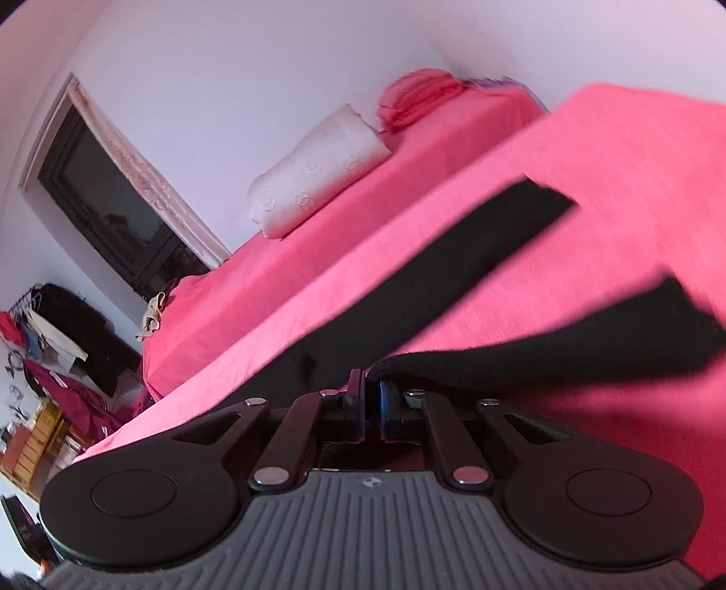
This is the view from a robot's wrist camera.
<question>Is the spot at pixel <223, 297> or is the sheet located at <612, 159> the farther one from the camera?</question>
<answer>the spot at pixel <223, 297></answer>
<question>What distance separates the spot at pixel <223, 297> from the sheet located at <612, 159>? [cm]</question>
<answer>114.4 centimetres</answer>
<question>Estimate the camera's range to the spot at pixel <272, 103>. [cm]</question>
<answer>126.4 centimetres</answer>
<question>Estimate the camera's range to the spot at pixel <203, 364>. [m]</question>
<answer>1.143 metres</answer>
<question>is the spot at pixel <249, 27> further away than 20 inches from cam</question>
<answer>yes</answer>
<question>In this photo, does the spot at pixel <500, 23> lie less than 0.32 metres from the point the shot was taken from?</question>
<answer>no</answer>
